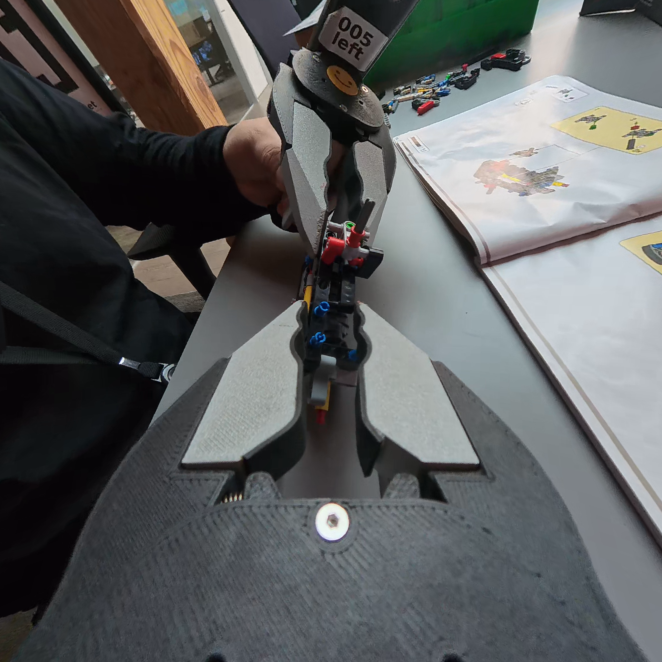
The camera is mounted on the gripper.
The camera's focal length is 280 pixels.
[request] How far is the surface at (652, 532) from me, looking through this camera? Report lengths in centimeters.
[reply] 10.9
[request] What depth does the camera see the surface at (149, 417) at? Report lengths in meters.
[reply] 0.265
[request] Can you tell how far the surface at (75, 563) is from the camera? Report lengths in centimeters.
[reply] 4.8
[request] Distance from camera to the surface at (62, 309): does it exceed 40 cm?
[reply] No.
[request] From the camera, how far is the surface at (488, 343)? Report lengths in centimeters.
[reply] 17.3
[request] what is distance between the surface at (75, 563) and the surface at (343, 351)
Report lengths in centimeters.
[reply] 11.3
